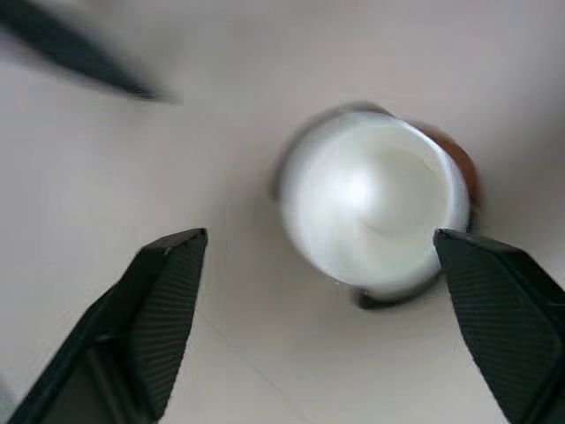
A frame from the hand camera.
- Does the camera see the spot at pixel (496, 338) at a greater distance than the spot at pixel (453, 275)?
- No.
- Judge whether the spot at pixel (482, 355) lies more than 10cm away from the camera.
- No.
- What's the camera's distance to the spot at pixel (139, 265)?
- 7.0cm.
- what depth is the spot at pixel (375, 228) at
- 20.8cm.
